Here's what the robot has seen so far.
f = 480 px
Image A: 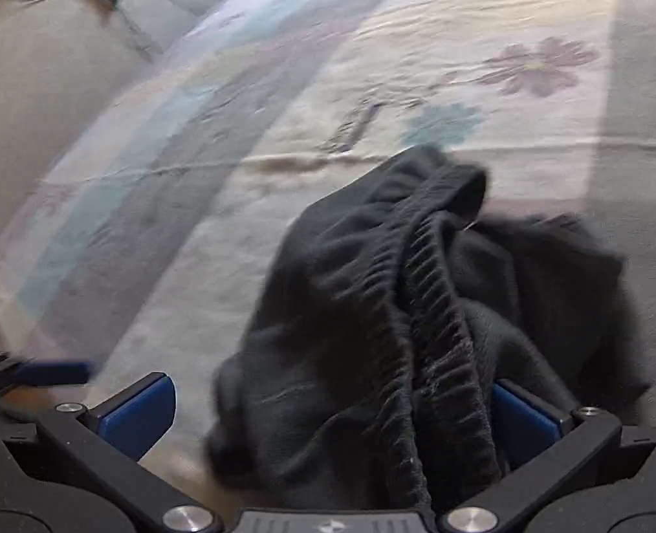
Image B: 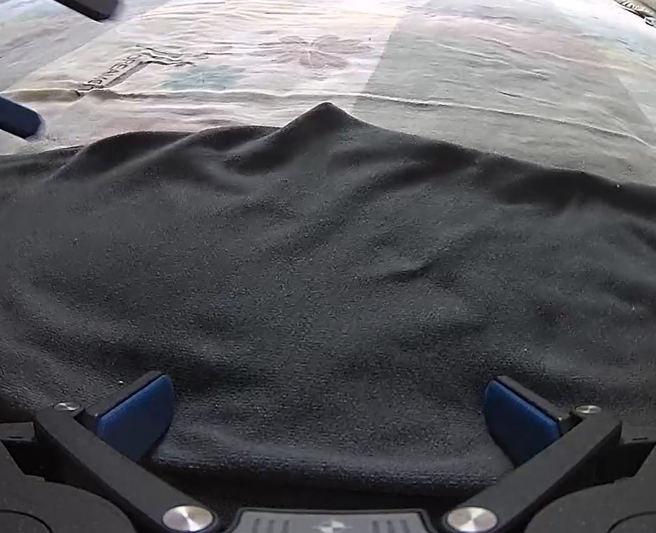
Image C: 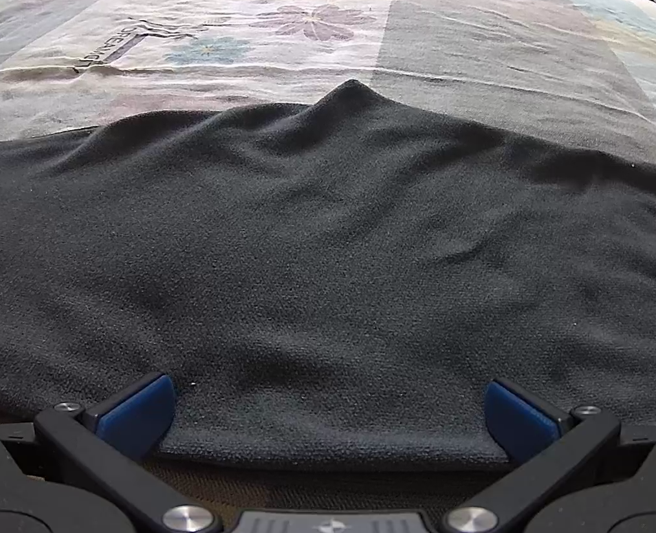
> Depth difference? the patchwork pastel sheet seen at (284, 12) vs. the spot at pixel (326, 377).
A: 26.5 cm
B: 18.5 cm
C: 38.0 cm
A
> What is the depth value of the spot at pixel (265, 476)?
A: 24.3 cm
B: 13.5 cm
B
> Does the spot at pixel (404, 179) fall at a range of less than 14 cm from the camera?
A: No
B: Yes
A
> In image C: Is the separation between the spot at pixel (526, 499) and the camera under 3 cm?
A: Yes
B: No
B
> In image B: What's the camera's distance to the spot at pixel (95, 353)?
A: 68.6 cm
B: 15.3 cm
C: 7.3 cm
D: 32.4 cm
B
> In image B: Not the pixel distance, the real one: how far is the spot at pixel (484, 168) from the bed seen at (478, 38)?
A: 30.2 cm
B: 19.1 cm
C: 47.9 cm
A
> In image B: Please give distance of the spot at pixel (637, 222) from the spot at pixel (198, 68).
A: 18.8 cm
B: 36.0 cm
B
